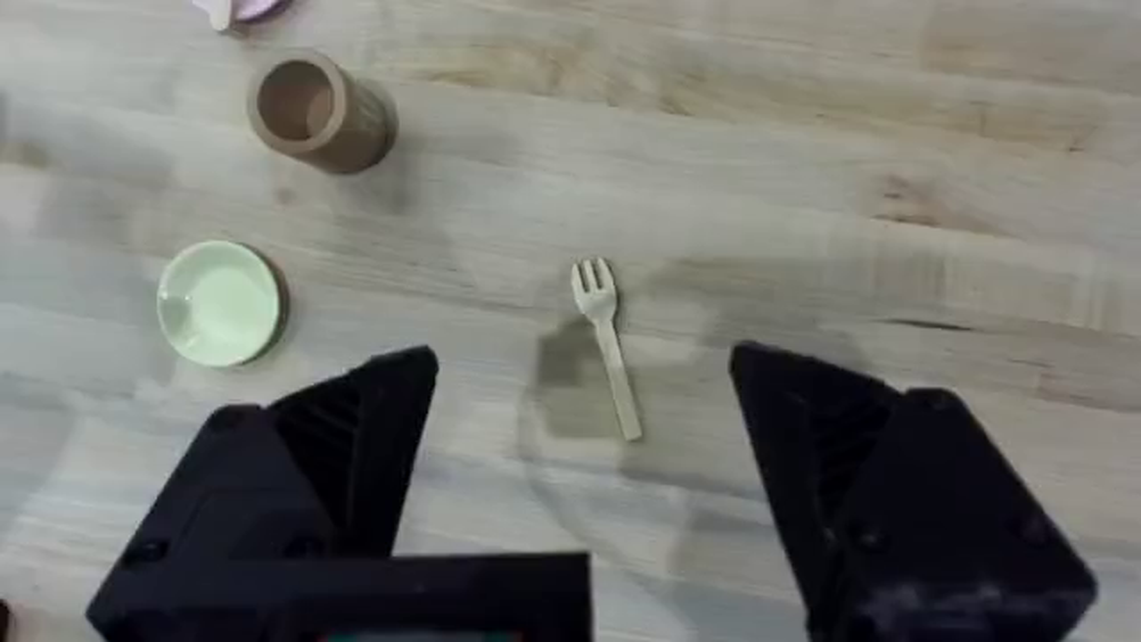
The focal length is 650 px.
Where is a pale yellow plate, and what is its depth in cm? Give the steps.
Pixel: (220, 295)
Edge pixels: (220, 241), (220, 366)
Span in the image = 366 - 241 = 125 px
True span: about 7.9 cm
Depth = focal length * true span / span in the image = 650 * 7.9 / 125 = 41.1 cm
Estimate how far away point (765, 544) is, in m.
0.397
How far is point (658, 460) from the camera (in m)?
0.401
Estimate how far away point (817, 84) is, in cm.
39.1
